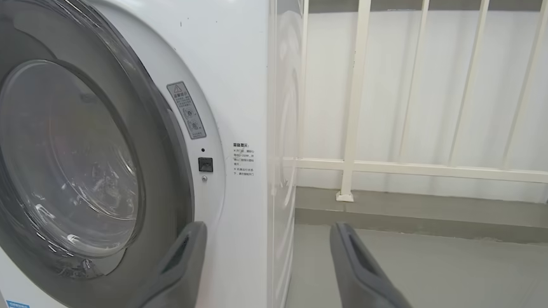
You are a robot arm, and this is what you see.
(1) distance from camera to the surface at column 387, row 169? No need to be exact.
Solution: 130 centimetres
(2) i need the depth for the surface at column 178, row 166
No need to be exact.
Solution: 36 centimetres
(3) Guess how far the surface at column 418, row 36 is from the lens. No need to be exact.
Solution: 126 centimetres
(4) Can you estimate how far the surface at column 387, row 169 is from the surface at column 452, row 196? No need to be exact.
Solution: 36 centimetres
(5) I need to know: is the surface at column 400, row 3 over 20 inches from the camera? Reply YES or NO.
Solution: YES
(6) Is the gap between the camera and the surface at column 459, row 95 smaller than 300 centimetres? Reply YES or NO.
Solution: YES
